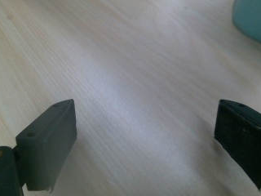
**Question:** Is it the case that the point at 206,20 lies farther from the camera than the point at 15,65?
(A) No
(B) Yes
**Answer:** (B)

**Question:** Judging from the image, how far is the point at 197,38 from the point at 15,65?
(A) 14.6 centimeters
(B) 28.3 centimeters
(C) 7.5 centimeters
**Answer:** (A)

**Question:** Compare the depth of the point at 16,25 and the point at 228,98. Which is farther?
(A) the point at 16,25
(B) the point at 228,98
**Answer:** (A)

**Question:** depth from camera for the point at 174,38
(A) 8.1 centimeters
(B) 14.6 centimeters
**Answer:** (B)

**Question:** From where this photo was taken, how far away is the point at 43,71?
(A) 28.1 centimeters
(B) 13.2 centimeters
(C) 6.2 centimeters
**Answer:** (B)

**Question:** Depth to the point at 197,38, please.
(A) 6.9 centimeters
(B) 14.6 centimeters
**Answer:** (B)

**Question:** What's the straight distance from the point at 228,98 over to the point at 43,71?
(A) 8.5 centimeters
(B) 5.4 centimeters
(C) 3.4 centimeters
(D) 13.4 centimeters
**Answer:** (D)

